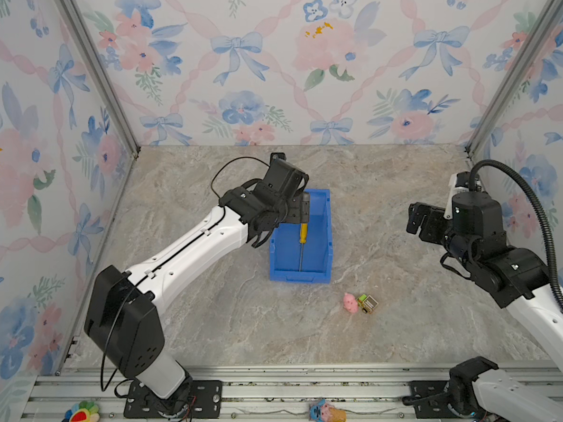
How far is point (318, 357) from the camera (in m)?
0.812
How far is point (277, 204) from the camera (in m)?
0.632
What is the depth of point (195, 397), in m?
0.758
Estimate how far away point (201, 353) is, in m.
0.819
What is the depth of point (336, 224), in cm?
103.5
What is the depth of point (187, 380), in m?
0.664
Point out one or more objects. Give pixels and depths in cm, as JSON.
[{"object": "small colourful toy block", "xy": [367, 304], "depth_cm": 85.2}, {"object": "blue orange small toy", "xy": [326, 413], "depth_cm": 71.3}, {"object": "pink pig toy", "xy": [349, 302], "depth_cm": 86.1}]
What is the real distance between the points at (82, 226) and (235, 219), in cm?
63.1
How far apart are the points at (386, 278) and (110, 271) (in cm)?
70.3
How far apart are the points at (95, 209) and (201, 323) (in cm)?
44.6
